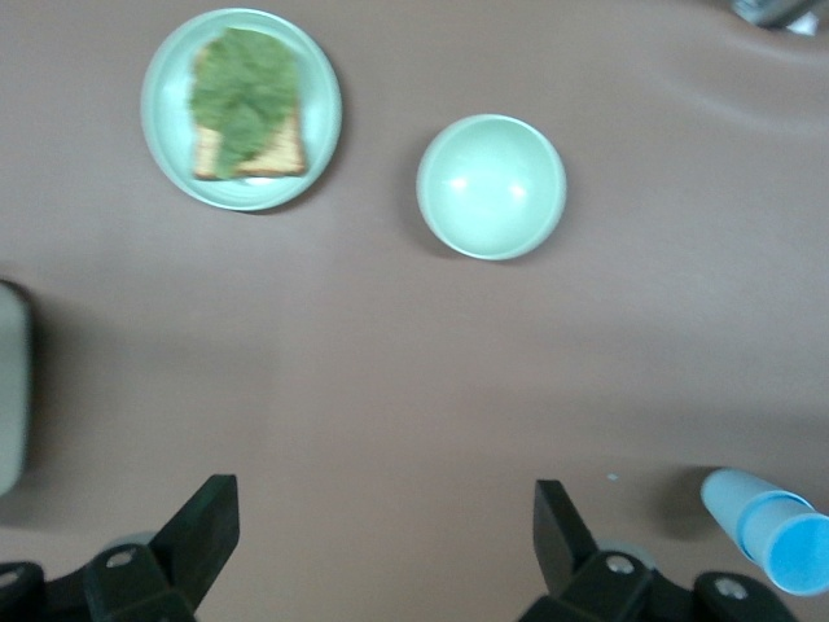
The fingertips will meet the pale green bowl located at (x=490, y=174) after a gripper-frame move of 83 mm right, 177 mm up and 370 mm forward.
